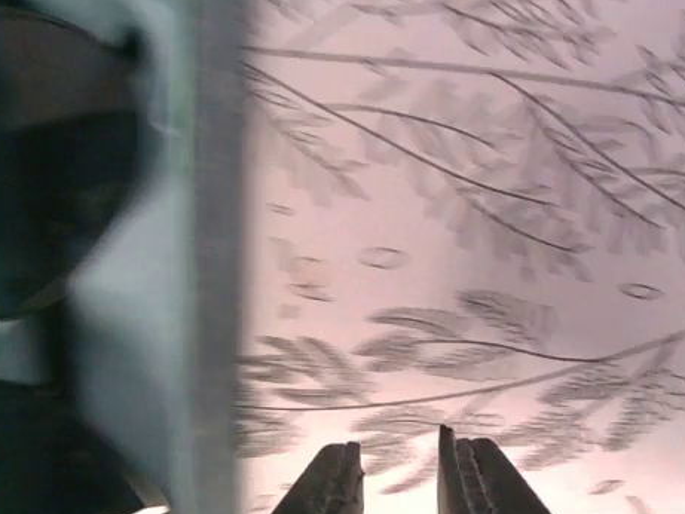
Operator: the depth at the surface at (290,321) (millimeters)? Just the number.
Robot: 133
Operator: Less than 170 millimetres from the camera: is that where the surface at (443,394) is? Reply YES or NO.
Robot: YES
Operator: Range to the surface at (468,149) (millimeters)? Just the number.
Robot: 113
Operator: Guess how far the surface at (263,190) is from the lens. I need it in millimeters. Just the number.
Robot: 132
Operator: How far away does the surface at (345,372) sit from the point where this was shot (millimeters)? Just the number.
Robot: 129
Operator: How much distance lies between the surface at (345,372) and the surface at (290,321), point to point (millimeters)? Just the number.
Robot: 15
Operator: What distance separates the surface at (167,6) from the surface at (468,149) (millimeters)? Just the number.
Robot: 71
